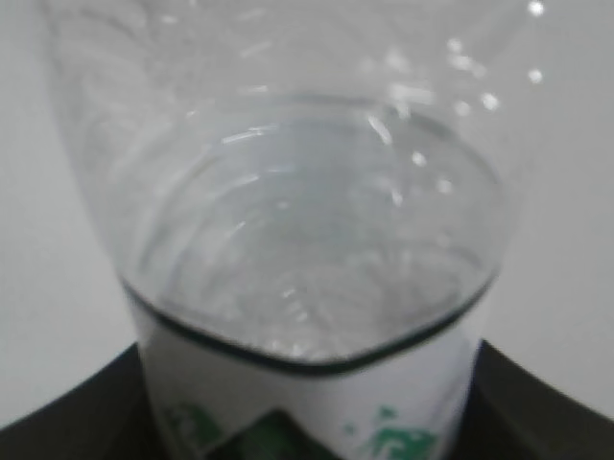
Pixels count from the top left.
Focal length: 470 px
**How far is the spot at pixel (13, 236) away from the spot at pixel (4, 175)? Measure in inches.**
2.5 inches

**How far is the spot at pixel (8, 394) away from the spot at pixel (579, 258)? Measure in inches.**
18.5 inches

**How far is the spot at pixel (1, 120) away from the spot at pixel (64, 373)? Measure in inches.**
10.2 inches

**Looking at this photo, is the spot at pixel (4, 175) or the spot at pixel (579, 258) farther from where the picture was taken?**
the spot at pixel (4, 175)

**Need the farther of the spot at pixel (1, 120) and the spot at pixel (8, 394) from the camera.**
the spot at pixel (1, 120)

